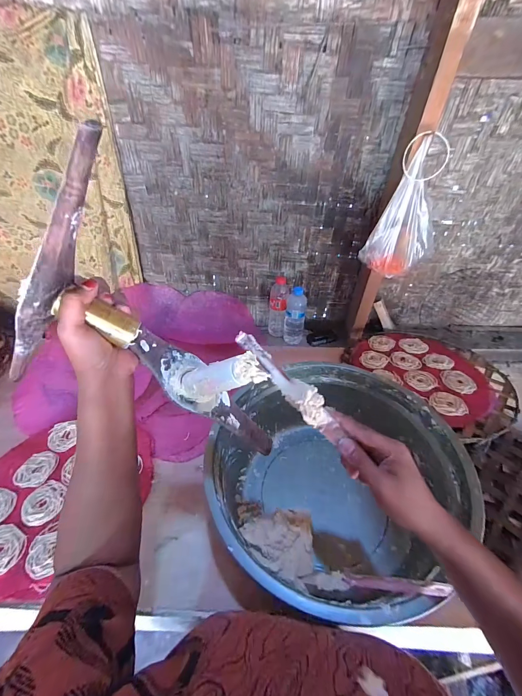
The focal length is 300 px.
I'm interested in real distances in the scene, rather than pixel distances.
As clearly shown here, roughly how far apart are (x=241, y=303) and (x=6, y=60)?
786 mm

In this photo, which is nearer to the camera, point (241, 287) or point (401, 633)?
point (401, 633)

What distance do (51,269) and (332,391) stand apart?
1.953 feet

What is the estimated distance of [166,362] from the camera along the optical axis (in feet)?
1.204

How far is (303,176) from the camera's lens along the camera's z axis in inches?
32.00

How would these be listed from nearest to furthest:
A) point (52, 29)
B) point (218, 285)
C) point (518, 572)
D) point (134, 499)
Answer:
1. point (134, 499)
2. point (518, 572)
3. point (52, 29)
4. point (218, 285)

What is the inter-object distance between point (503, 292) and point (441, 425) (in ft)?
2.638

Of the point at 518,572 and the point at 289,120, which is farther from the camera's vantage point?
the point at 289,120

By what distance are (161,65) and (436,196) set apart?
2.466 feet

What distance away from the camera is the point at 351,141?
0.752 metres

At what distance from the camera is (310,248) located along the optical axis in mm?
960

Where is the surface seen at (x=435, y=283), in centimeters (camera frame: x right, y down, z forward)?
(59.3, -22.0, 101.7)

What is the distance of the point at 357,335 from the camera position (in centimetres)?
106.4

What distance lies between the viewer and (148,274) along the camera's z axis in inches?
40.66

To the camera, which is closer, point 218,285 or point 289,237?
point 289,237

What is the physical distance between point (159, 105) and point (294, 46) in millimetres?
328

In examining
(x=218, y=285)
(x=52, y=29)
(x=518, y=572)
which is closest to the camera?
(x=518, y=572)

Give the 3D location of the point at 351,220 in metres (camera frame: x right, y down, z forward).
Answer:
(0.269, -0.376, 0.887)

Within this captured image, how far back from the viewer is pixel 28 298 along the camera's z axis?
0.849ft

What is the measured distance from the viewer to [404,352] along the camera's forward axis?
916 millimetres

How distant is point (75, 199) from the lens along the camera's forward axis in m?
0.221

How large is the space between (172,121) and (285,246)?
1.433 feet

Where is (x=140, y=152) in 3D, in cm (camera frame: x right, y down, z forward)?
(-31.4, -51.1, 78.4)
